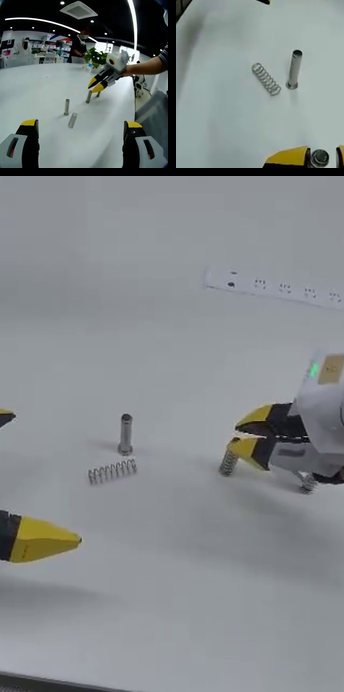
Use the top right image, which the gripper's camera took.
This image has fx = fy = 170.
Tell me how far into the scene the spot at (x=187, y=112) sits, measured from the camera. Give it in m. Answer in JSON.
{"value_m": 0.210}
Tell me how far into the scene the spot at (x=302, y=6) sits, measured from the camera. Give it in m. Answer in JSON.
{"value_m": 0.394}
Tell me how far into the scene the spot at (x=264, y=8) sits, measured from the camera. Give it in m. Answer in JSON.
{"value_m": 0.380}
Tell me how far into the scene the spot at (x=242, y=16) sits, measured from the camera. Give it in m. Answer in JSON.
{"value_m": 0.358}
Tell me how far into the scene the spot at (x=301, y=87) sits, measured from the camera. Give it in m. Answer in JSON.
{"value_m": 0.230}
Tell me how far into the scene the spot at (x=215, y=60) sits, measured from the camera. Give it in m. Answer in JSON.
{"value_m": 0.269}
